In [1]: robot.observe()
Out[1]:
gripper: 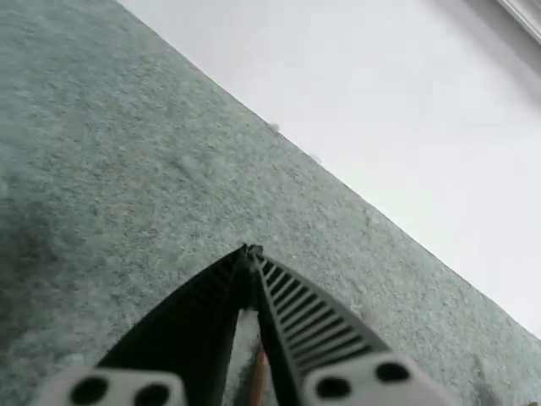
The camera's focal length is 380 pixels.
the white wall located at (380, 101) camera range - 41cm
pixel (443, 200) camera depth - 46cm
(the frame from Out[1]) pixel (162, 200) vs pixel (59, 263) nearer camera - pixel (59, 263)
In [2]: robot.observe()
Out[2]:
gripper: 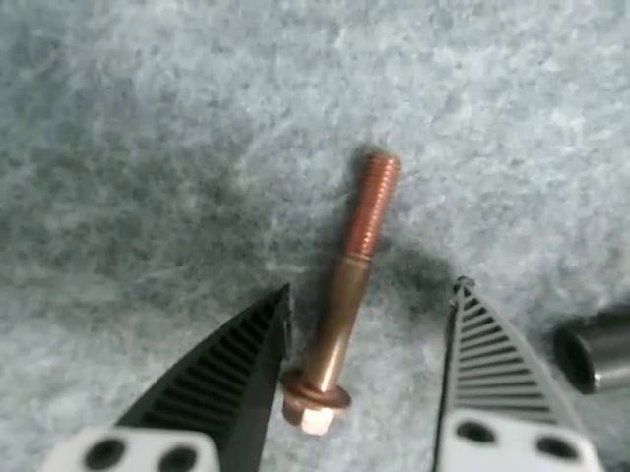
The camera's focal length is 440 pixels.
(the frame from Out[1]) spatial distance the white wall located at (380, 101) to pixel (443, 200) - 14cm
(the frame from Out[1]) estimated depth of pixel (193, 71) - 42cm
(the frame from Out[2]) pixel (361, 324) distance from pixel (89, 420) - 8cm
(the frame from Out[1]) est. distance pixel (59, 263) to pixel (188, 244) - 8cm
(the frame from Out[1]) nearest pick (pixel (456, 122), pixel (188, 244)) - pixel (188, 244)
